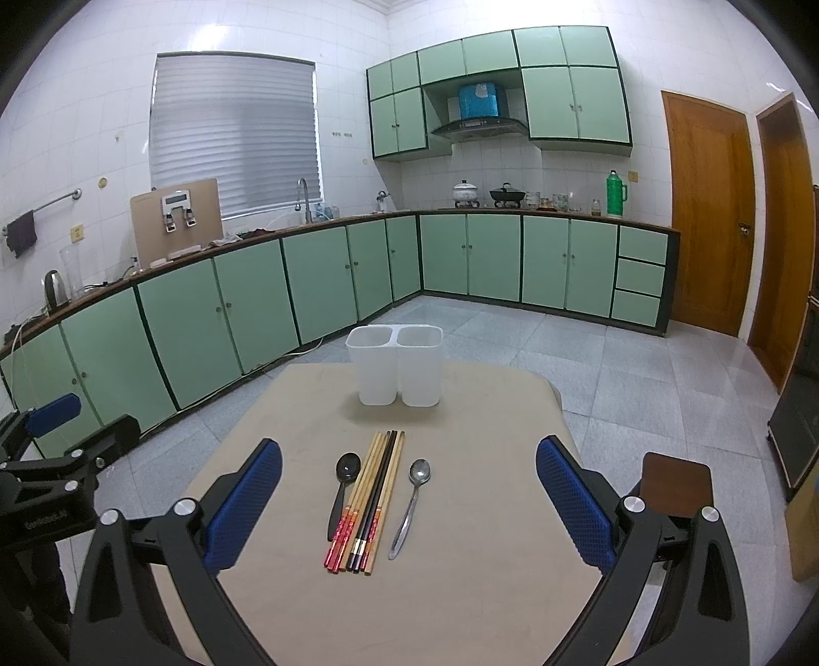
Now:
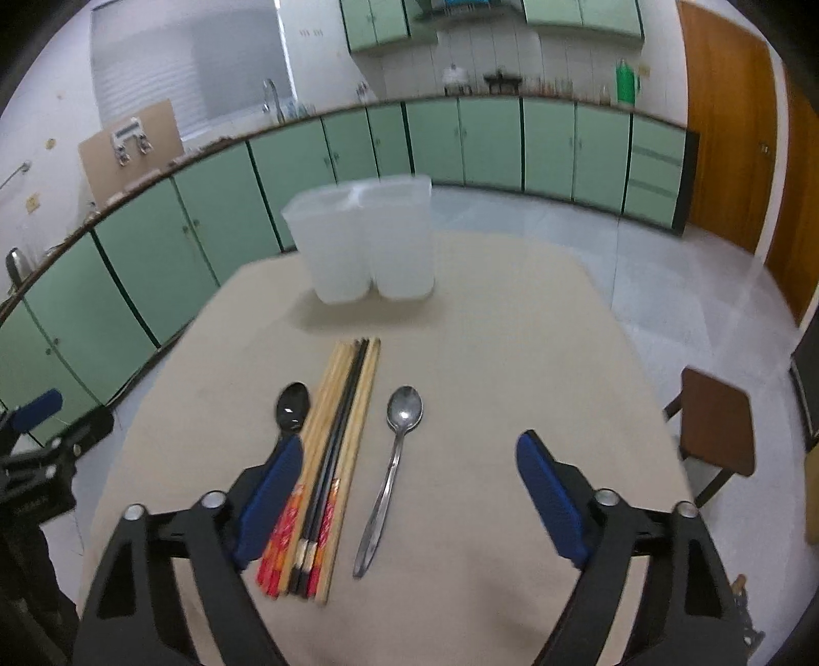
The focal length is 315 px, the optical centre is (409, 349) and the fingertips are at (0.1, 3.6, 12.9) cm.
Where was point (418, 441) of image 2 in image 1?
[429, 489]
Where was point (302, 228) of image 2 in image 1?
[359, 353]
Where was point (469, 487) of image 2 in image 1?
[458, 514]
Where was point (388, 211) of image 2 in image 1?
[415, 350]
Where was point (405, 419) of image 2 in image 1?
[420, 476]
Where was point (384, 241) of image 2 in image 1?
[411, 368]
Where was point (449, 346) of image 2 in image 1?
[448, 438]
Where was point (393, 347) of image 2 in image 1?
[412, 436]
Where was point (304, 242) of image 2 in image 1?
[356, 364]
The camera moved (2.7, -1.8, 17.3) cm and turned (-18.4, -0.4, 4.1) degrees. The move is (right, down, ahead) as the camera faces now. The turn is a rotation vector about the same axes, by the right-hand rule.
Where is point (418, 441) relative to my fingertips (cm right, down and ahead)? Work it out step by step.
In image 1: (429, 489)
Lens distortion: too large to triangulate
Estimated depth ≈ 21.6 cm
Right of the camera ≈ 0.7 cm
Down from the camera ≈ 6.5 cm
From the fingertips = (right, down, depth) − fingertips = (0.7, 6.5, 21.6) − (0.1, 3.6, 12.9) = (0.6, 2.9, 8.7) cm
Would closing now pinch that exact spot? no
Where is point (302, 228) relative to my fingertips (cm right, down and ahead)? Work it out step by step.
In image 1: (359, 353)
Lens distortion: too large to triangulate
Estimated depth ≈ 27.3 cm
Right of the camera ≈ -10.2 cm
Down from the camera ≈ -11.5 cm
From the fingertips = (right, down, depth) − fingertips = (-10.2, -11.5, 27.3) − (0.1, 3.6, 12.9) = (-10.3, -15.1, 14.4) cm
Would closing now pinch that exact spot? no
